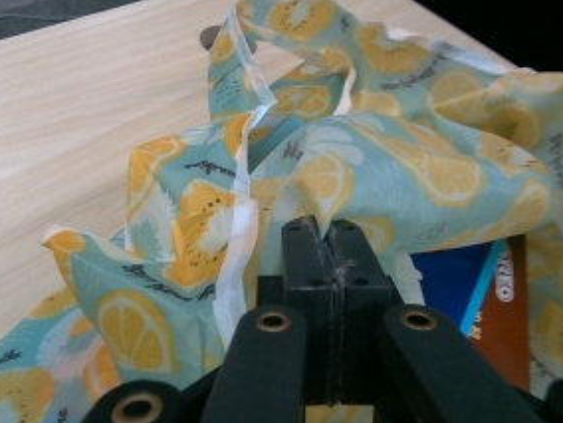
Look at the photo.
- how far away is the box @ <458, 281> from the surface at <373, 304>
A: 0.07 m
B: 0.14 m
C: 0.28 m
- B: 0.14 m
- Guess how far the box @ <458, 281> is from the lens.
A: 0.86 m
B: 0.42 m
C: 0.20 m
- C: 0.20 m
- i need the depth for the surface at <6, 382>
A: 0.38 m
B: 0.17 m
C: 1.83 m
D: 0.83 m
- B: 0.17 m
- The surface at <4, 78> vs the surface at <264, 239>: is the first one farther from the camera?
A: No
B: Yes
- B: Yes
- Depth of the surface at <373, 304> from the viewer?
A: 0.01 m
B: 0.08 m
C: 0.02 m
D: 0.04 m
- B: 0.08 m
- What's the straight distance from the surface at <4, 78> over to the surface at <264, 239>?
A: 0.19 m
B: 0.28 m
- B: 0.28 m
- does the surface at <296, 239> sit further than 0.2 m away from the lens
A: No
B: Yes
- A: No
